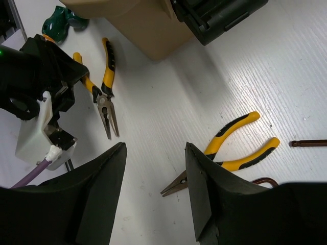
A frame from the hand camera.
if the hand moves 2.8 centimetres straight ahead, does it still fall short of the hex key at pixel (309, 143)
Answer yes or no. Yes
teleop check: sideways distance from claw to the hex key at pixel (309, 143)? 179 millimetres to the right
